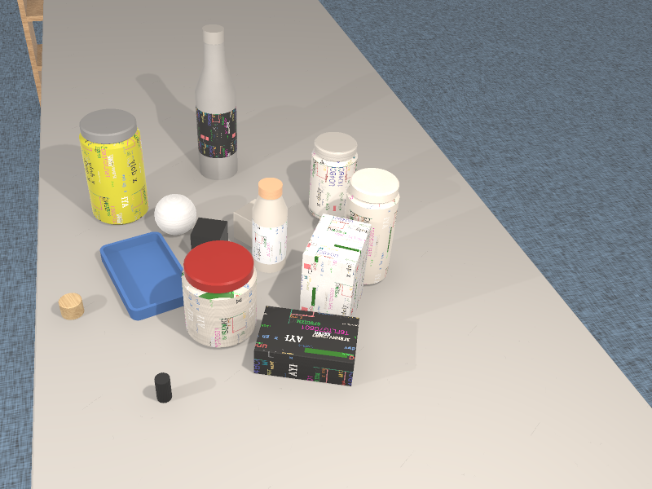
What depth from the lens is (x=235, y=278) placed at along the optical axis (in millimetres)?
739

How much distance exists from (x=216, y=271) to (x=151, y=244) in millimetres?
219

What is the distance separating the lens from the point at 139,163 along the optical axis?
3.028 feet

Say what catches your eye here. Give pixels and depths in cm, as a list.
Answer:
- jar (377, 211): 81.4 cm
- bottle (216, 109): 98.7 cm
- tray (144, 275): 87.8 cm
- cap (163, 387): 71.2 cm

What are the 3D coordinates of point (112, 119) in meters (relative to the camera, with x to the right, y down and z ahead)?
(-0.282, -0.165, 0.898)

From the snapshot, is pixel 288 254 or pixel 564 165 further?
pixel 564 165

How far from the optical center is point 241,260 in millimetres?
762

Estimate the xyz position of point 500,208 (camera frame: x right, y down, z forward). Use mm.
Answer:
(595, -124, 2328)

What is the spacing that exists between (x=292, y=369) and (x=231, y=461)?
4.86 inches

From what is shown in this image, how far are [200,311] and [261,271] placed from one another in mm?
162

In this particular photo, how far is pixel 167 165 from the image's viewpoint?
3.568ft

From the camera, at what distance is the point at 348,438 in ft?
2.321

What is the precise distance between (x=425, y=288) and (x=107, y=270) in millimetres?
414

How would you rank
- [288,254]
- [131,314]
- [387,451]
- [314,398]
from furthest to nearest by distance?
1. [288,254]
2. [131,314]
3. [314,398]
4. [387,451]

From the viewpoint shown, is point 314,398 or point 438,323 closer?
point 314,398

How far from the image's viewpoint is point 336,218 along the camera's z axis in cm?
81.2

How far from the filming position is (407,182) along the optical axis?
1.095 m

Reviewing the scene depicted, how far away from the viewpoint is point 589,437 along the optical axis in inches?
28.70
